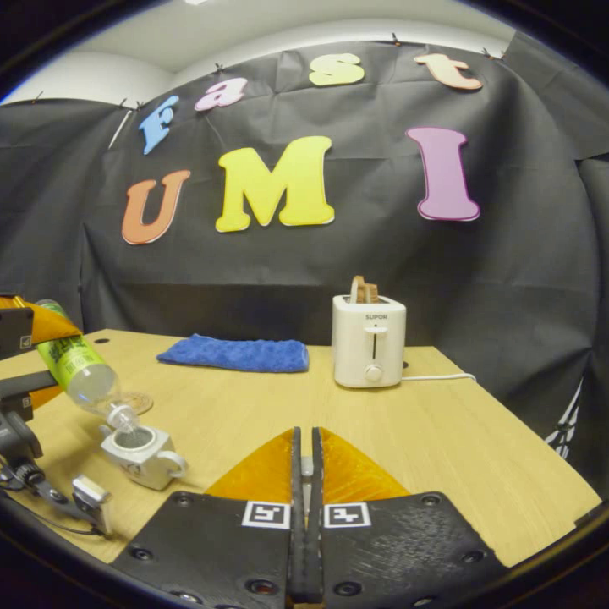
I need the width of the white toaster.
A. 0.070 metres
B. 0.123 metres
B. 0.123 metres
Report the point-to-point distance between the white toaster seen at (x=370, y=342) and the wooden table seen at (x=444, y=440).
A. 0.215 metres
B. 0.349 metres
A. 0.215 metres
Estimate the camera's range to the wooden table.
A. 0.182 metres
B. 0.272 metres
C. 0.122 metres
B. 0.272 metres
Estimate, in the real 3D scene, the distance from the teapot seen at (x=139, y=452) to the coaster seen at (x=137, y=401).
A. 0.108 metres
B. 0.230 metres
B. 0.230 metres
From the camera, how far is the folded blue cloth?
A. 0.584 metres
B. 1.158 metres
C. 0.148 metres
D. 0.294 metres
A. 0.584 metres
